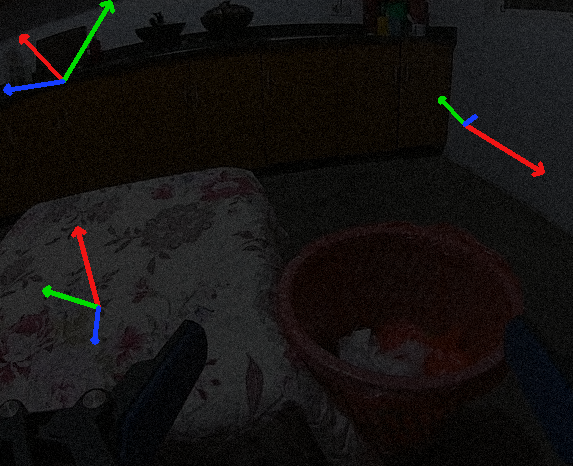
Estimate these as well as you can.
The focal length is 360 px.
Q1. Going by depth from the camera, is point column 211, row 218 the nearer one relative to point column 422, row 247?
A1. No

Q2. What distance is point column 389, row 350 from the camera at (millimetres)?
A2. About 479 mm

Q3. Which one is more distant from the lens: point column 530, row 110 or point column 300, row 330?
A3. Point column 530, row 110

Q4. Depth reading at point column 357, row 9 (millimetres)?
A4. About 2118 mm

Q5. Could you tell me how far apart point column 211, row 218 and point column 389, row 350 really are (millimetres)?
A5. About 339 mm

